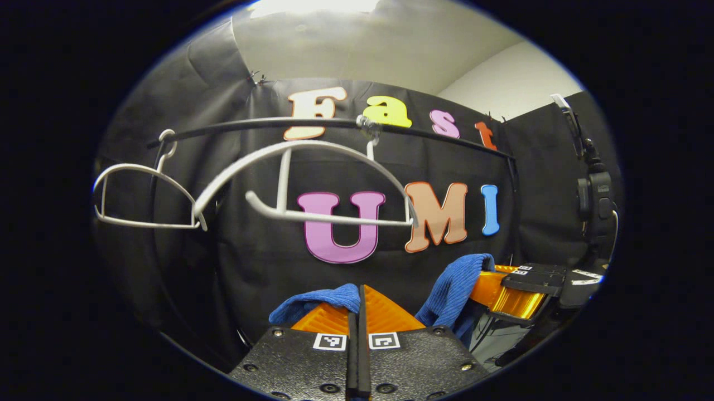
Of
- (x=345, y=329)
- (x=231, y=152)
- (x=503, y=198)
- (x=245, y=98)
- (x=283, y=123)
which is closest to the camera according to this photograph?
(x=345, y=329)

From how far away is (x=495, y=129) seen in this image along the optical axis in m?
0.833

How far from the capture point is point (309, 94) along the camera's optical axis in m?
0.657

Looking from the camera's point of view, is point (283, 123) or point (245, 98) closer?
point (283, 123)

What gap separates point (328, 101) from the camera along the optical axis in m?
0.660

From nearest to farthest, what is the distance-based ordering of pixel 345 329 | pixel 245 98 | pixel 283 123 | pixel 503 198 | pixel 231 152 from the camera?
pixel 345 329
pixel 283 123
pixel 231 152
pixel 245 98
pixel 503 198

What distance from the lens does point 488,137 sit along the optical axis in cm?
81.8

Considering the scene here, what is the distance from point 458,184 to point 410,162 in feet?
0.815

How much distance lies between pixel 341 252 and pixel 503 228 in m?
0.821

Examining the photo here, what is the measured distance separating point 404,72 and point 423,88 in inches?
16.12

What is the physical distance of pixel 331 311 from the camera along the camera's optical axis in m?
0.097

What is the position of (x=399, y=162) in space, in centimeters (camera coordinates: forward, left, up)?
(67.7, -17.2, 18.3)

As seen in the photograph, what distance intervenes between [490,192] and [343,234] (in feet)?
2.450

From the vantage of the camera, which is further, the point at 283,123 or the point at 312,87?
the point at 312,87

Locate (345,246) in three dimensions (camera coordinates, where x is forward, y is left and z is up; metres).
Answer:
(0.633, 0.039, -0.179)

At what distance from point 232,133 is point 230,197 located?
29.8 centimetres

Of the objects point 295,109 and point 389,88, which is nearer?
point 295,109

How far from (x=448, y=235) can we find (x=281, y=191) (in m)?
0.722

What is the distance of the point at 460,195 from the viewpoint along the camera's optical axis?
27.25 inches

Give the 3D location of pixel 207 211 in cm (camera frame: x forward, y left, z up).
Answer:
(45.3, 50.4, -3.3)

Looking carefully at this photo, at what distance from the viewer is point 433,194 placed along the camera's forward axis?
2.183ft

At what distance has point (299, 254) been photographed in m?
0.602

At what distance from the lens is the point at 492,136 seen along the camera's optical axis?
2.722 ft
